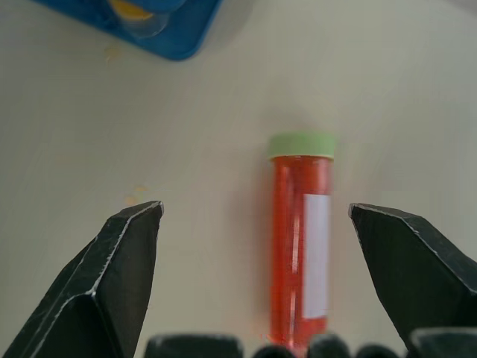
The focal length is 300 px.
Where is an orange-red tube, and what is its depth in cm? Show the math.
Position in the image: (301, 245)
Endpoints: (272, 243), (329, 243)
Size in pixels = 329 - 272 = 57 px
Real size: about 3.0 cm
Distance = focal length * real size / size in pixels = 300 * 3.0 / 57 = 15.8 cm
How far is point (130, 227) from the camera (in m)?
0.07
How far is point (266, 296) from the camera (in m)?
0.17
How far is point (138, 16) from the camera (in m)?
0.15
